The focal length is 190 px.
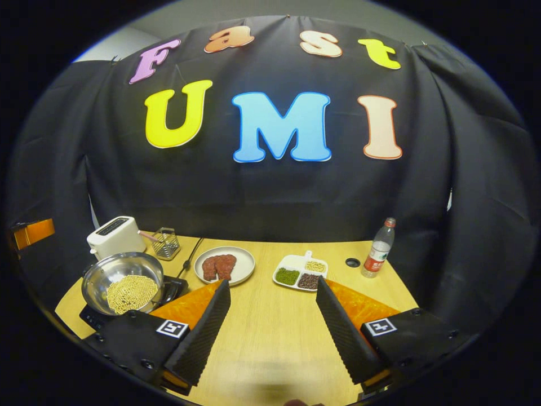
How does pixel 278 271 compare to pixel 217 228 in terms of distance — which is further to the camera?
pixel 217 228

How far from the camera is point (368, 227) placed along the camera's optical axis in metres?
0.688

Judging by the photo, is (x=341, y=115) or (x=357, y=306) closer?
(x=357, y=306)

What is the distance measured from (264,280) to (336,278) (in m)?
0.224

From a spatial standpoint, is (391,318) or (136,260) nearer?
(391,318)

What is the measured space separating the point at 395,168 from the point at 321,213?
0.376m

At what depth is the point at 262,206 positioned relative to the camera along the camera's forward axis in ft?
2.277

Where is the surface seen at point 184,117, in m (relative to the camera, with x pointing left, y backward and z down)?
(0.333, -0.569, -0.379)

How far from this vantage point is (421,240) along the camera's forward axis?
25.07 inches

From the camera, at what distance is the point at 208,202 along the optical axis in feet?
2.297

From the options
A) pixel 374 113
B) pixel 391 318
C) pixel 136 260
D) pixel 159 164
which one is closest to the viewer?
pixel 391 318

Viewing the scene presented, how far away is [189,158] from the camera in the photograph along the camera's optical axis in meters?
0.635

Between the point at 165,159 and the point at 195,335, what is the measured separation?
75.3cm

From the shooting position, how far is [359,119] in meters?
0.546

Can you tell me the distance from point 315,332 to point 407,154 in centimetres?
77.0

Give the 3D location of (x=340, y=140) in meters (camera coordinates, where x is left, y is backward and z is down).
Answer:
(-0.253, -0.583, -0.257)

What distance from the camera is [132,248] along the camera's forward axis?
0.526 meters

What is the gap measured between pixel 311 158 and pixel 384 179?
1.029ft

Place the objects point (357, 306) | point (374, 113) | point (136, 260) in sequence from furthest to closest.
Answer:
point (374, 113), point (136, 260), point (357, 306)

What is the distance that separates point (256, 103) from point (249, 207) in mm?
450

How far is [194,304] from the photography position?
3.77 inches

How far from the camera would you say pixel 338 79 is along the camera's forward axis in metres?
0.496

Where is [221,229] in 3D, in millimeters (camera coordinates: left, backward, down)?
(211, -742, 126)
